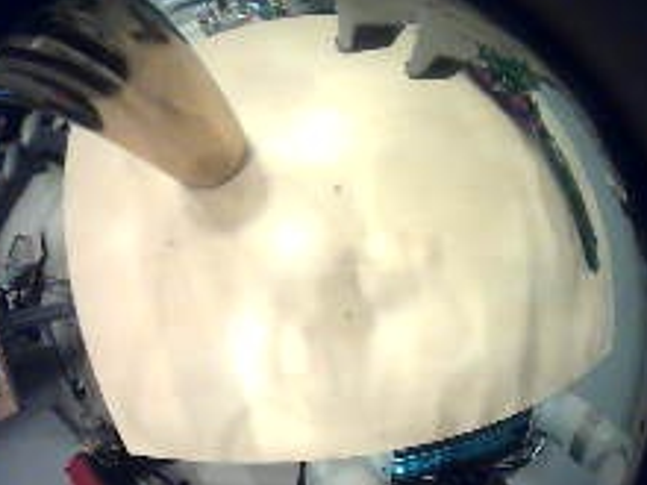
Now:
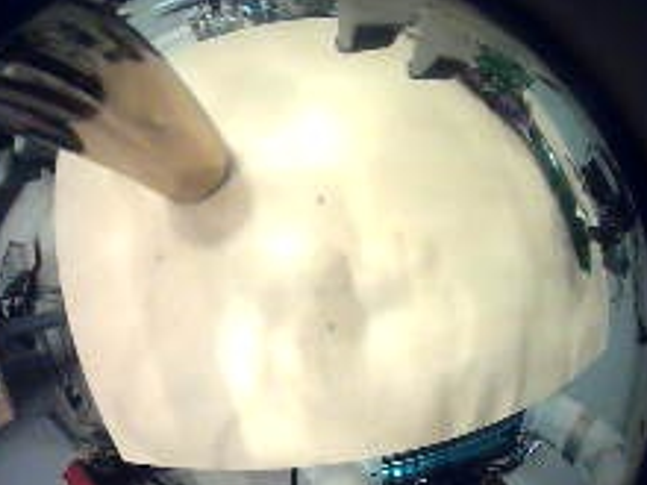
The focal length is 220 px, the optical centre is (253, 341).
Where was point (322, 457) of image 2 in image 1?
[331, 451]
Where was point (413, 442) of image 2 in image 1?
[420, 438]
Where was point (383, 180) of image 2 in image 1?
[397, 173]
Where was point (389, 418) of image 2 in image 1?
[399, 413]
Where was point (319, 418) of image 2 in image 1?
[328, 411]
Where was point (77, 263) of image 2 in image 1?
[86, 251]
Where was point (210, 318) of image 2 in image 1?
[220, 307]
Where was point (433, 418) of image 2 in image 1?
[438, 417]
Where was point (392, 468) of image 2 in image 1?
[395, 465]
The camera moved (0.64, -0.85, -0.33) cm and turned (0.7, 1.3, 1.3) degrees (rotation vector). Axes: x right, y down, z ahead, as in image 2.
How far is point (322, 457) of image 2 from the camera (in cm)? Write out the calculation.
Same point in image 1: (331, 451)
Lens distortion: too large to triangulate
Depth by eye ≈ 25.8 cm
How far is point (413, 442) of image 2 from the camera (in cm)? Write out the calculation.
Same point in image 1: (420, 438)
Lens distortion: too large to triangulate
Depth by eye ≈ 22.5 cm
